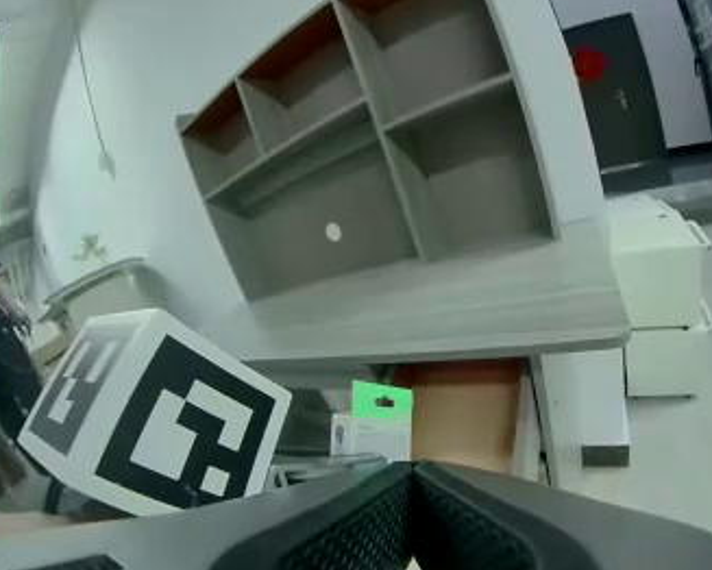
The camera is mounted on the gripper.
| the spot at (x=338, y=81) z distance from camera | 694mm |
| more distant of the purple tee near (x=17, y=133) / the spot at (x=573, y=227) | Not in this picture |
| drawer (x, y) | (x=469, y=414) |
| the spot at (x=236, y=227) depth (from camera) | 994mm |
